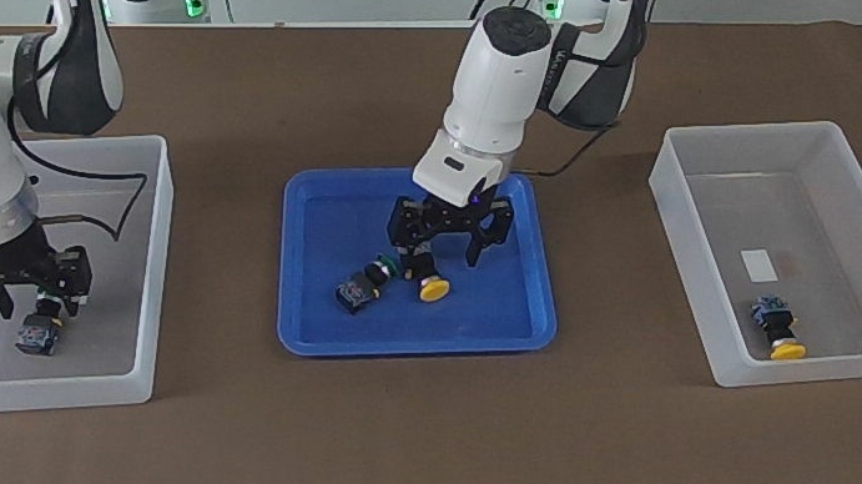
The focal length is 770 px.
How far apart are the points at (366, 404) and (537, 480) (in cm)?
20.5
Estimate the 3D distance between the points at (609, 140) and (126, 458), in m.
0.77
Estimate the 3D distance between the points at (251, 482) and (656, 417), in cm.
46.3
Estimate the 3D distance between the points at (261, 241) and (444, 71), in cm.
40.6
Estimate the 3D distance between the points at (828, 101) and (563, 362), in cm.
62.8
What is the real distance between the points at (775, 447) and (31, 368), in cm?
85.8
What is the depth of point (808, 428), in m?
0.88
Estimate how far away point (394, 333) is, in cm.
92.8
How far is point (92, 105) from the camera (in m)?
0.74
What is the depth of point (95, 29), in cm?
74.7
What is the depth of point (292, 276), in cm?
95.2
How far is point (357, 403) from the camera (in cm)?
88.2
